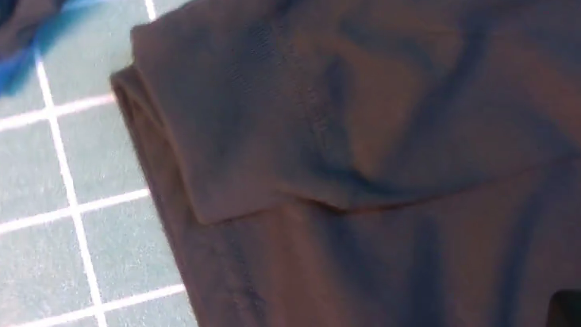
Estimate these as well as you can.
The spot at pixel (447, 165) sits 27.6 cm from the camera.
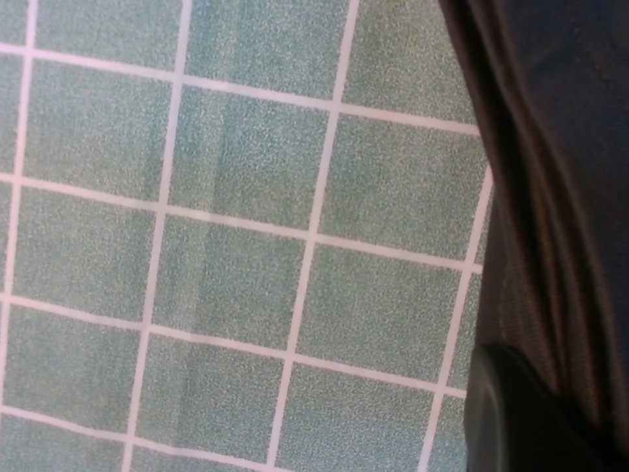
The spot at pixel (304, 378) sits 19.0 cm from the camera.
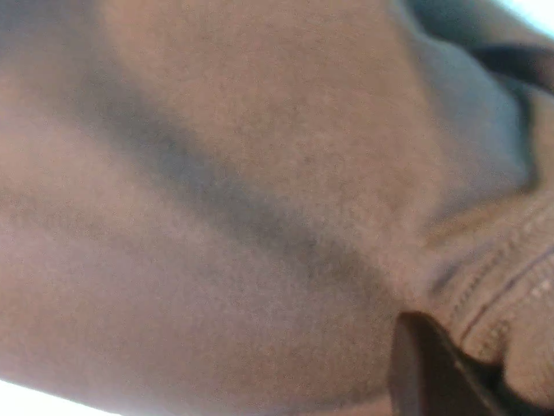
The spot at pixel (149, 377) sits 15.3 cm from the camera.
